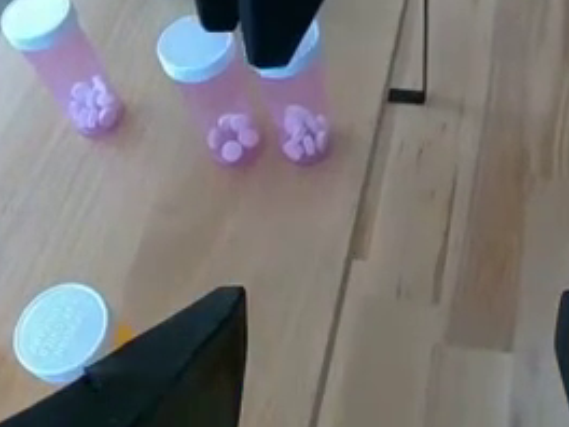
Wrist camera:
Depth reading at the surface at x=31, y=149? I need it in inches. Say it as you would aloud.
twelve inches
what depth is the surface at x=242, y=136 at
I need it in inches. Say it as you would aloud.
eleven inches
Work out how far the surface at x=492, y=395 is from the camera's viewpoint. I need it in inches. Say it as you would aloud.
fourteen inches
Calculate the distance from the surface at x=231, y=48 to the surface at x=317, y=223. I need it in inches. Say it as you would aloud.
three inches
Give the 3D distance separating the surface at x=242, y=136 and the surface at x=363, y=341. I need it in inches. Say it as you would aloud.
six inches
